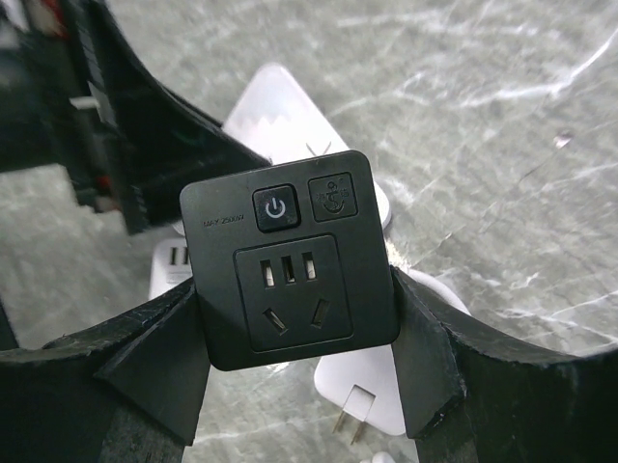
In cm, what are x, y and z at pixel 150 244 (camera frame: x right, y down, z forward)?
(-13.1, 1.2, 29.9)

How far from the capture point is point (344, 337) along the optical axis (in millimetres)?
113

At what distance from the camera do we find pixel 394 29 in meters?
0.306

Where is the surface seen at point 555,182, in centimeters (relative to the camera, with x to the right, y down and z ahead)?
(16.1, -3.1, 25.2)

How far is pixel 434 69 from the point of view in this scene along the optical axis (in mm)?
290

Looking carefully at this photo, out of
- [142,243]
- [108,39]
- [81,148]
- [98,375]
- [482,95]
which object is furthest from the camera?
[142,243]

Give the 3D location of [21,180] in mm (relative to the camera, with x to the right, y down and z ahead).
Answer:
(-268, -44, 341)

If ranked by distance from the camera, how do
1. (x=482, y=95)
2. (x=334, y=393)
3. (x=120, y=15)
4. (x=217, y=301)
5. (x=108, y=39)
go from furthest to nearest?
(x=120, y=15) → (x=482, y=95) → (x=334, y=393) → (x=108, y=39) → (x=217, y=301)

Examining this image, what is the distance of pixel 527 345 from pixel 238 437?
228 mm

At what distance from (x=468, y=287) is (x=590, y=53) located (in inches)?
7.60

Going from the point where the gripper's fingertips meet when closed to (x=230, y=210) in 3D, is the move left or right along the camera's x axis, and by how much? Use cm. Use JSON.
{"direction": "left", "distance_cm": 2.0}

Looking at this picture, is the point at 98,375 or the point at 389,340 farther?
the point at 389,340

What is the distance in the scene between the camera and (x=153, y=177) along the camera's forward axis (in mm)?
181

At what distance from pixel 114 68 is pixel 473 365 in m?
0.161

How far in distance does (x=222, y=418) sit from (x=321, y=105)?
240 mm

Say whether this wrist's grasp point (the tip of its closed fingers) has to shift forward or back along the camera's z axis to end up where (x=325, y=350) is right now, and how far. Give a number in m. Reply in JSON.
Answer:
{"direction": "back", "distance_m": 0.036}

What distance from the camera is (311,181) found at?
0.373ft

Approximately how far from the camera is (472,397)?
64mm

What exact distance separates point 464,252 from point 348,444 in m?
0.144

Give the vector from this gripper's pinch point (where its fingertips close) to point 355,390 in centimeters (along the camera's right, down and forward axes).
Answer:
(2.9, 7.9, 8.0)

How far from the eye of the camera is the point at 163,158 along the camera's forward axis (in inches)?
7.14

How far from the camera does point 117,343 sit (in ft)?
0.248

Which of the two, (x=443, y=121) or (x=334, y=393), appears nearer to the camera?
(x=334, y=393)

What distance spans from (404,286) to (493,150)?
19.1 centimetres

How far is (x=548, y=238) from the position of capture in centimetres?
24.4

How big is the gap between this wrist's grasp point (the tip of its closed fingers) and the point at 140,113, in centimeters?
10.1

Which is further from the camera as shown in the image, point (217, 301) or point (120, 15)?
point (120, 15)
